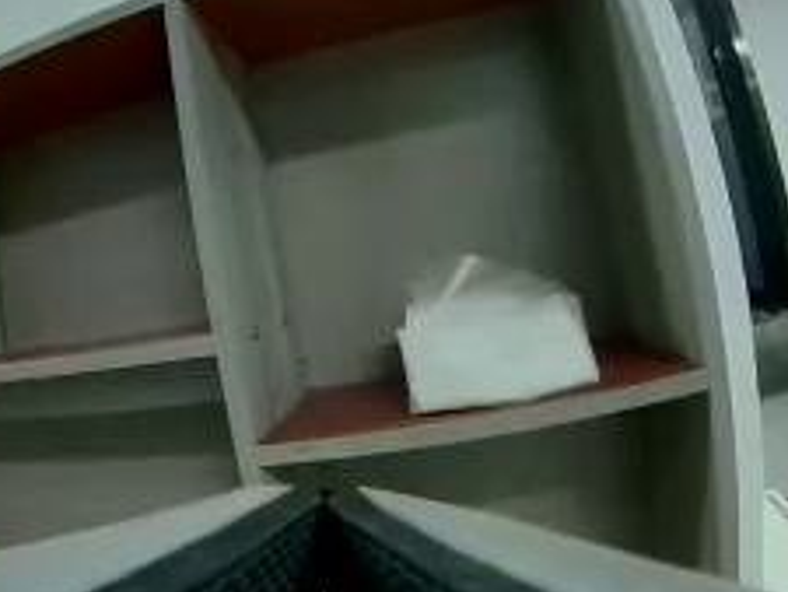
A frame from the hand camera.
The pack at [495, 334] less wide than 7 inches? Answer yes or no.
yes
